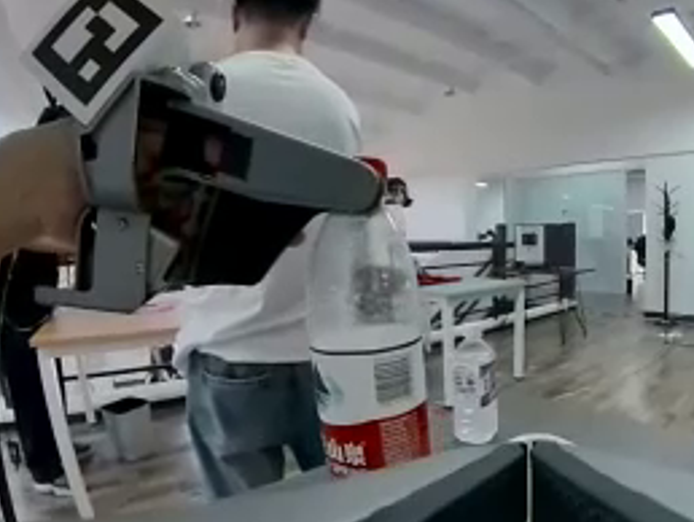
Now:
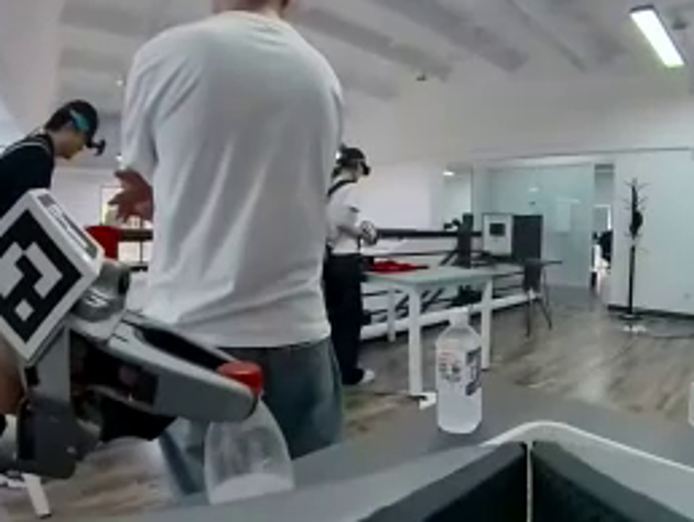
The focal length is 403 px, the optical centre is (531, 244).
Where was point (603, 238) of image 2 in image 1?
[638, 243]
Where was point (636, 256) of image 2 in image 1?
[670, 262]
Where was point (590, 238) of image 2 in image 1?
[625, 244]
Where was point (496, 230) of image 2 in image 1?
[528, 239]
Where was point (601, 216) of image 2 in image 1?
[634, 222]
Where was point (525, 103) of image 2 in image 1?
[553, 112]
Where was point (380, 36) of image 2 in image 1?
[407, 54]
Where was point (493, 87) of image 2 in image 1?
[521, 98]
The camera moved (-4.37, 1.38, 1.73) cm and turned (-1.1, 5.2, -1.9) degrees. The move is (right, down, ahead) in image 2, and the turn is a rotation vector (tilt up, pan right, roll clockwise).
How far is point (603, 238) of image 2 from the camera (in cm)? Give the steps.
In image 1: (638, 243)
Lens distortion: small
Without the rotation = (638, 243) rotated by (1.1, -5.2, 1.9) degrees = (600, 238)
Parallax in x = 600 − 603 = -3 px, too small to triangulate
Estimated depth ≈ 534.0 cm
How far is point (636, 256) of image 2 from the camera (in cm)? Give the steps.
In image 1: (670, 262)
Lens distortion: small
Without the rotation = (670, 262) rotated by (1.1, -5.2, 1.9) degrees = (630, 258)
Parallax in x = 630 − 636 = -6 px, too small to triangulate
Estimated depth ≈ 503.3 cm
